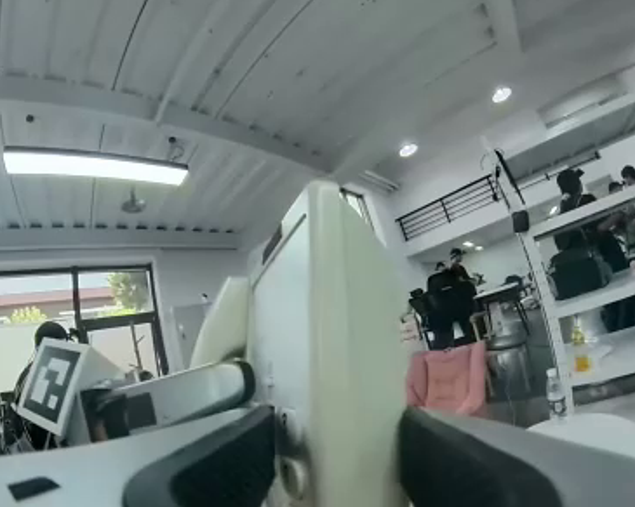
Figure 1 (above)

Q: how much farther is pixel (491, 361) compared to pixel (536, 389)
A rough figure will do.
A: 0.7 m.
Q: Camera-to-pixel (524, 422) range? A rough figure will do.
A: 1.4 m.
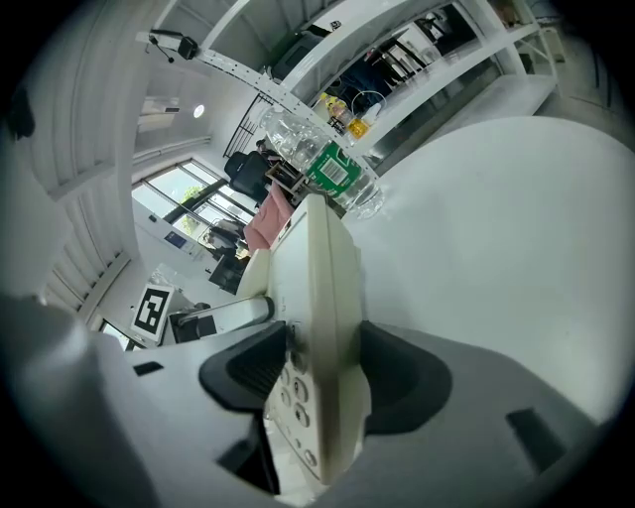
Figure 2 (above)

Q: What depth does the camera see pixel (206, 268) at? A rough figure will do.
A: 2.8 m.
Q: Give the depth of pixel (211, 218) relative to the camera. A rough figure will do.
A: 4.1 m.
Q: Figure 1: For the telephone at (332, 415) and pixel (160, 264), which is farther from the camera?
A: Pixel (160, 264).
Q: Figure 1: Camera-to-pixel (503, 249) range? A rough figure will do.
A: 6.1 m.
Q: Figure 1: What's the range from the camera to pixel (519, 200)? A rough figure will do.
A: 1.1 m.
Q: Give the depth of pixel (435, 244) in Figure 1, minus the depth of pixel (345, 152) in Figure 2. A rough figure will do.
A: 7.2 m.
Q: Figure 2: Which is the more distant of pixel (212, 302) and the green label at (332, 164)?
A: Pixel (212, 302).
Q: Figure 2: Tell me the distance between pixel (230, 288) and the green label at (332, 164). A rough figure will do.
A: 3.3 m.
